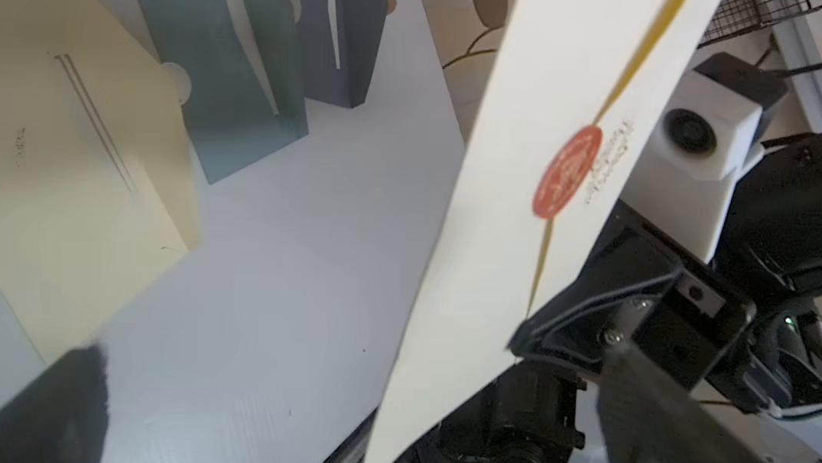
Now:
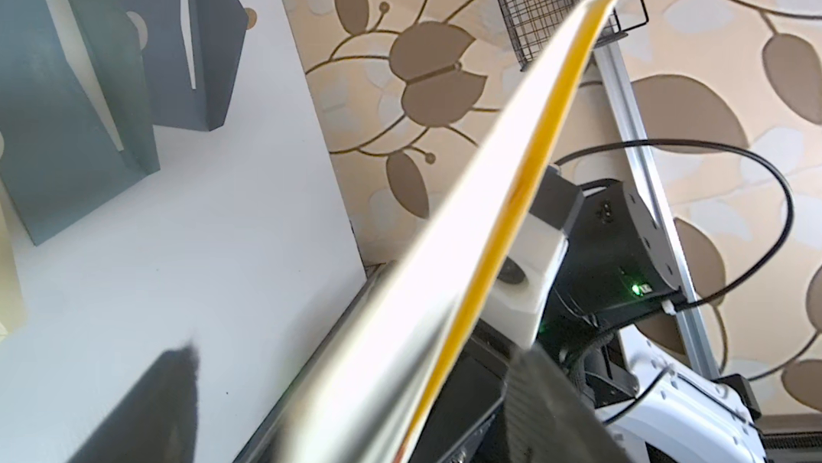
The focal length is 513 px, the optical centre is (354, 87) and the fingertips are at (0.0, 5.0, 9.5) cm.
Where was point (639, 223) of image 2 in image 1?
out of view
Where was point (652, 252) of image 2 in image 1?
out of view
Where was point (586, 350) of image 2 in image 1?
[779, 317]
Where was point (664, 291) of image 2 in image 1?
out of view
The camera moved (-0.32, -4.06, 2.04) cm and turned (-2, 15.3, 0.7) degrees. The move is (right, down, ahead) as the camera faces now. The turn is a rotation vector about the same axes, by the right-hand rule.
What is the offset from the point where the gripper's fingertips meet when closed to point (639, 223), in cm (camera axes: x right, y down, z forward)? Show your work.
Match in image 1: out of view, so can't triangulate
Depth ≈ 28.3 cm
Right of the camera ≈ 15.8 cm
Down from the camera ≈ 7.0 cm
From the fingertips = (right, down, depth) - fingertips = (15.8, 7.0, 28.3) - (0.0, 5.0, 9.5) = (15.8, 2.0, 18.8) cm
Is that point where the fingertips would close? no
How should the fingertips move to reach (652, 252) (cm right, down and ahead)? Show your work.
Match in image 1: out of view, so can't triangulate
Depth ≈ 27.5 cm
Right of the camera ≈ 16.0 cm
Down from the camera ≈ 8.3 cm
From the fingertips = (right, down, depth) - fingertips = (16.0, 8.3, 27.5) - (0.0, 5.0, 9.5) = (16.0, 3.3, 18.0) cm
Is that point where the fingertips would close? no
